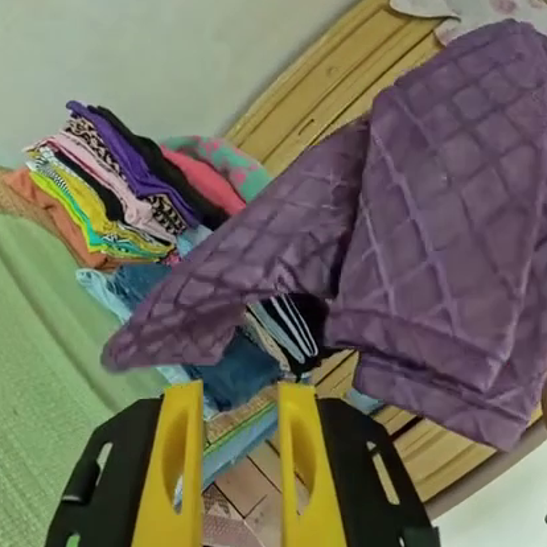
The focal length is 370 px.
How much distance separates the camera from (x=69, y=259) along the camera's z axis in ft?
3.504

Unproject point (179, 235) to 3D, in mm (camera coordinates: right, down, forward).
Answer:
(-363, -158, 1460)

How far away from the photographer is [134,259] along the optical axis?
1.339 metres

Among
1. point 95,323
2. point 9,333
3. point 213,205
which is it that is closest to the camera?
point 9,333

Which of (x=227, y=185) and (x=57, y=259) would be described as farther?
(x=227, y=185)

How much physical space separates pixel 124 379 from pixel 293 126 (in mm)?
1727

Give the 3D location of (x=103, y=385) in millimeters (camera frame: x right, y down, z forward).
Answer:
(-383, 233, 754)

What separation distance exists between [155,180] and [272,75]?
4.332 ft

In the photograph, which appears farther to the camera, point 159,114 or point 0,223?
point 159,114

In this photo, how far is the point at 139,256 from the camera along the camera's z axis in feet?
4.445

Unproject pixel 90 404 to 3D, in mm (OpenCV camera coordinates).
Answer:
(-384, 255, 681)

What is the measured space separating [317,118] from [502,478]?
2.338 metres

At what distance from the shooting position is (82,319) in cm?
89.2

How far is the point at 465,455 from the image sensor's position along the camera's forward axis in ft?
6.401

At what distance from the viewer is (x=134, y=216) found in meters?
1.153

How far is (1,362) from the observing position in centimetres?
59.4

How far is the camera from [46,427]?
0.556 metres

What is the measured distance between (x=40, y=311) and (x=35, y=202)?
59.3 centimetres

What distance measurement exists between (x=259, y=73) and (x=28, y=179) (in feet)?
4.457

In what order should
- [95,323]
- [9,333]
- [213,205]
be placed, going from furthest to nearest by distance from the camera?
[213,205]
[95,323]
[9,333]

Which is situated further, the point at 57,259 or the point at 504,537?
the point at 504,537

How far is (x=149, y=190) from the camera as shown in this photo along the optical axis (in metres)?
1.143

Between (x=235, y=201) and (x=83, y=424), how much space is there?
1125 millimetres
